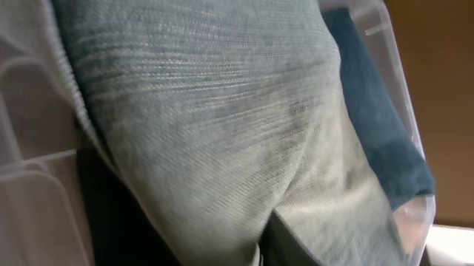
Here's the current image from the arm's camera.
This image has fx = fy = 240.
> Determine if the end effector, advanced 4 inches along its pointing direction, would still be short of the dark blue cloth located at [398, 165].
Yes
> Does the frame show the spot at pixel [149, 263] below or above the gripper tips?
Below
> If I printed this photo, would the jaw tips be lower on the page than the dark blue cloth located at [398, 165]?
Yes
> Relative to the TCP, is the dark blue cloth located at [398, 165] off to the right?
Yes
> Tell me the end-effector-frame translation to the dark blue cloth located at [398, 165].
6.4 inches right, 2.5 inches down, 5.2 inches forward
